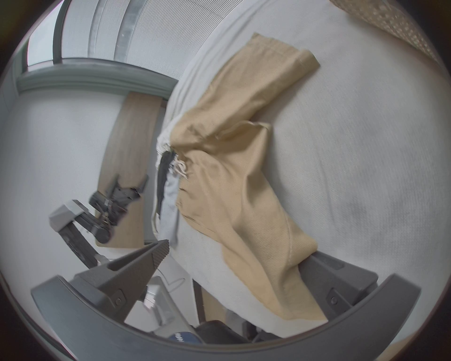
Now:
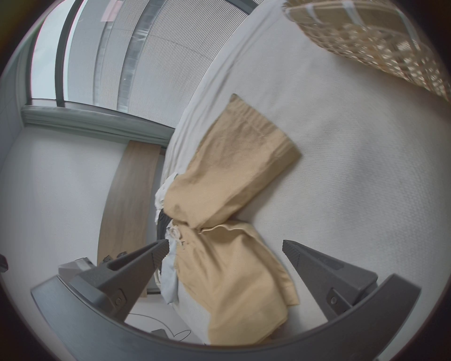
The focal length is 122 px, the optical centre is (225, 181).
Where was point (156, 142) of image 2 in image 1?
[157, 93]
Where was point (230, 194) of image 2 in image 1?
[256, 91]
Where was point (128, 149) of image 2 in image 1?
[127, 100]
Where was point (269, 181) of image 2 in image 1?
[293, 81]
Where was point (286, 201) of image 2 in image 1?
[309, 96]
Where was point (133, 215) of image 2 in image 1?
[132, 166]
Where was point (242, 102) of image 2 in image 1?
[265, 37]
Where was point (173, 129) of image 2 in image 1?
[176, 80]
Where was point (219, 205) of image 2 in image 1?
[243, 102]
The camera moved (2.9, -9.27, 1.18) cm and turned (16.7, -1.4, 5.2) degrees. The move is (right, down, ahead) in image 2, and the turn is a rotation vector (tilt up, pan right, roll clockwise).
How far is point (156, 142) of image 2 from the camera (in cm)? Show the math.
In image 1: (157, 93)
Lens distortion: too large to triangulate
Depth ≈ 128.2 cm
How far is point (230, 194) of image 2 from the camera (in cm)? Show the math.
In image 1: (256, 91)
Lens distortion: too large to triangulate
Depth ≈ 15.0 cm
